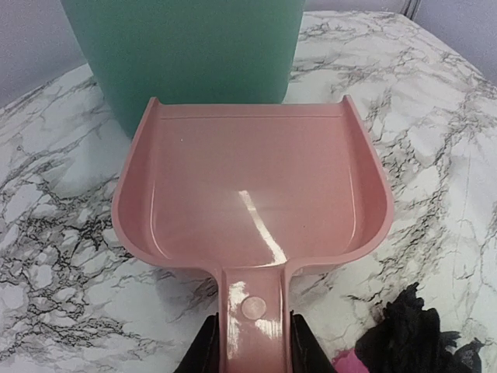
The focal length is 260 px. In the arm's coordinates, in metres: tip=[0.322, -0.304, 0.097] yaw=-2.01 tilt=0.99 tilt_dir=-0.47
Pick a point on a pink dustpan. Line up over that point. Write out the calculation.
Pink dustpan: pixel (251, 194)
Where the gripper would land: (255, 328)
Offset right in the image ≈ -0.001 m
Offset up in the image ≈ 0.072 m
Image right, in the arm's axes = (cos(yaw), sin(yaw)) = (cos(-2.01), sin(-2.01)) = (-0.425, -0.905)
Image up, in the arm's axes = (-sin(yaw), cos(yaw)) = (0.905, -0.425)
Move = offset right × image right + offset up × image up = -0.001 × (-0.425, -0.905) + 0.072 × (0.905, -0.425) = (0.066, -0.030) m
Target = tip + move = (0.322, -0.304) + (0.066, -0.030) = (0.388, -0.334) m
Length of the move = √(0.066² + (-0.030)²) = 0.072 m
Already lined up (within 0.02 m)? 0.072 ≥ 0.02, so no
